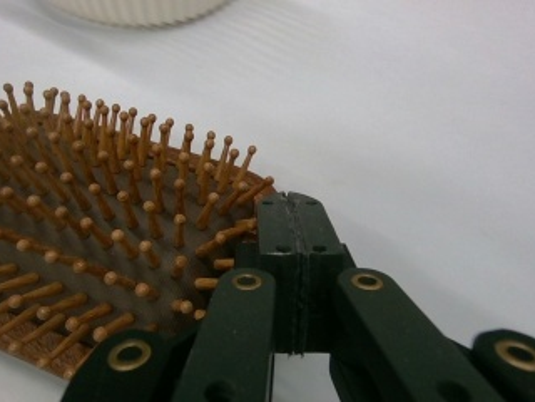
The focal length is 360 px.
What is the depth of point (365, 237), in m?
0.139
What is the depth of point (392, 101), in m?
0.184
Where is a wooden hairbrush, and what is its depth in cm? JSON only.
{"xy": [77, 221], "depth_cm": 10.2}
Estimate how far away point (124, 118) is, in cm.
11.8
